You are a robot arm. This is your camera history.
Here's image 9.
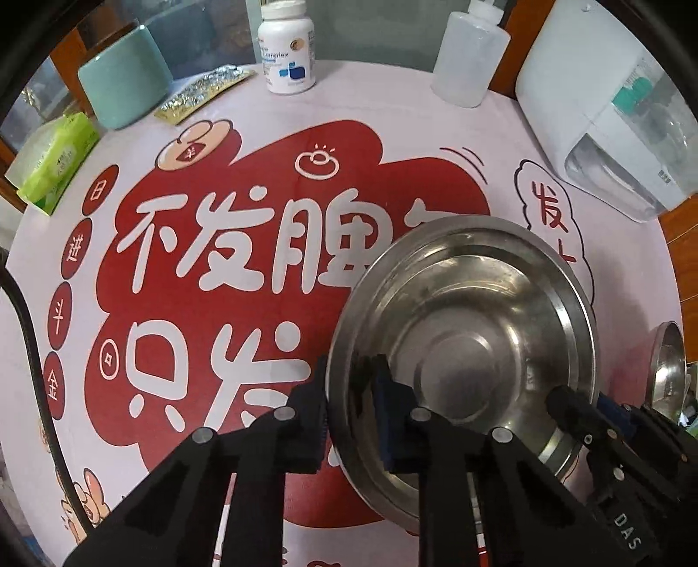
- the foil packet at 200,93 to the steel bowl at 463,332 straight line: 34.1 centimetres.
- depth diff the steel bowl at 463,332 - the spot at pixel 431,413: 6.7 centimetres.
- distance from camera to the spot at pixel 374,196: 17.2 centimetres.
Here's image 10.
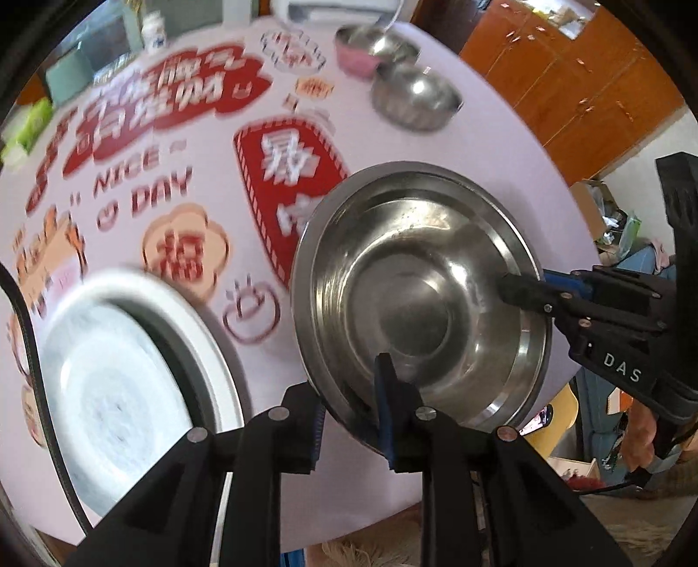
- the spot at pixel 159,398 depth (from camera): 14.6 centimetres.
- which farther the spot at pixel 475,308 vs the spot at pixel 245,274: The spot at pixel 245,274.
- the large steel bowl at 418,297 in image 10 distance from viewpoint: 16.1 centimetres.
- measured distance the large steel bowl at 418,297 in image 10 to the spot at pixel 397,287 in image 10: 1.5 centimetres.
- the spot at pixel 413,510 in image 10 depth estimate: 17.1 centimetres.
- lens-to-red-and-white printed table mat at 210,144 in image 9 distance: 18.4 centimetres.
